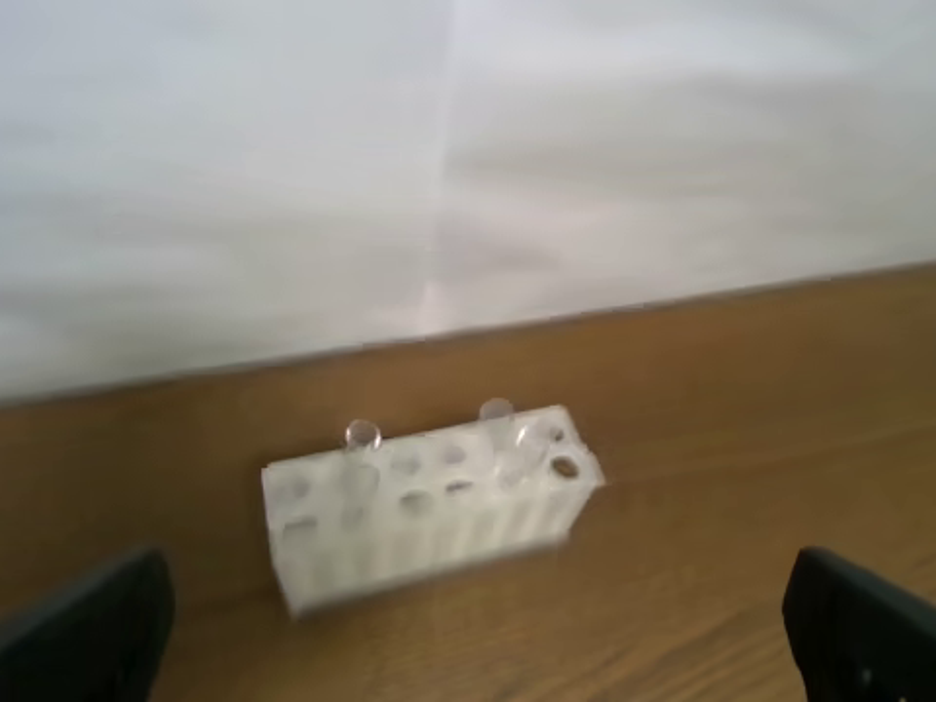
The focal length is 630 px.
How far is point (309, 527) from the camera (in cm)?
32.0
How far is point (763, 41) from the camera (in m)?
0.385
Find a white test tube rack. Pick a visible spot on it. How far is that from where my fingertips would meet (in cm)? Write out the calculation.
Where the fingertips would meet: pixel (476, 585), depth ≈ 9.7 cm
White test tube rack: pixel (431, 511), depth ≈ 33.5 cm
Ahead = object depth - fingertip depth = 33.5 - 9.7 = 23.8 cm
Right of the fingertips ≈ -2.3 cm
Down from the fingertips ≈ 4.8 cm
Straight-line distance = sqrt(ahead^2 + right^2 + down^2) = sqrt(23.8^2 + (-2.3)^2 + 4.8^2) = 24.4 cm
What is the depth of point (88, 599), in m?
0.079
